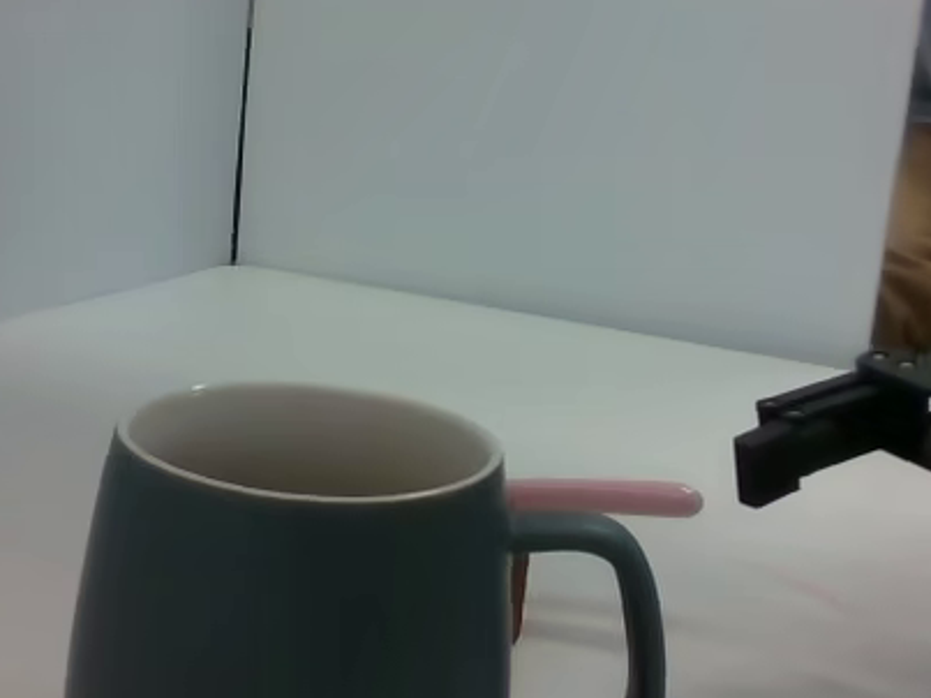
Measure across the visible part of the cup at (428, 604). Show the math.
Real span ≈ 12.0 cm
Endpoints: (77, 604), (659, 604)
Span in the image = 659 - 77 = 582 px
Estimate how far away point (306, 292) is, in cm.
89.2
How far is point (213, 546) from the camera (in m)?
0.250
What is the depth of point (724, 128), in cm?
81.6
